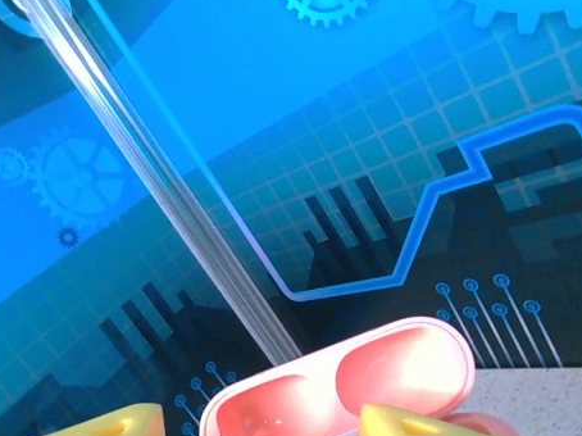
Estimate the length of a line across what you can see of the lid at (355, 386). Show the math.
Real size ≈ 6.0 cm
Edges: (200, 433), (470, 353)
Size in pixels = sqrt((470 - 200)^2 + (433 - 353)^2) = 282 px
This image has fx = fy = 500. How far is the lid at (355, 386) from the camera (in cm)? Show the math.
Distance from the camera = focal length * real size / size in pixels = 500 * 6.0 / 282 = 10.6 cm
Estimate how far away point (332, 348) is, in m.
0.106
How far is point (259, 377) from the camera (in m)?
0.109
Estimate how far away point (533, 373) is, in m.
0.587
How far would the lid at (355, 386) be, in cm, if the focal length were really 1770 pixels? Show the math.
Distance from the camera = focal length * real size / size in pixels = 1770 * 6.0 / 282 = 37.7 cm
